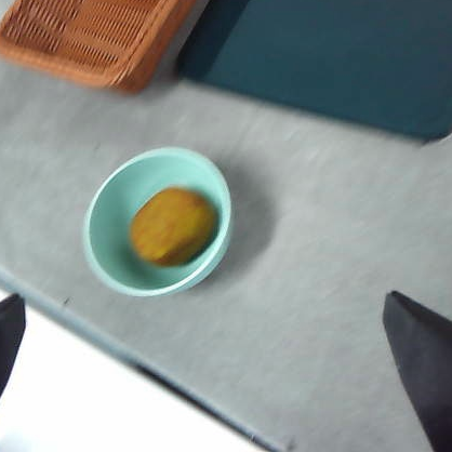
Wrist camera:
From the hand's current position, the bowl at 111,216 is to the left.
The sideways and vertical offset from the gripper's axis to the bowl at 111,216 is 81 millimetres left and 102 millimetres down.
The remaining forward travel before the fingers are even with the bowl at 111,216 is 282 millimetres.
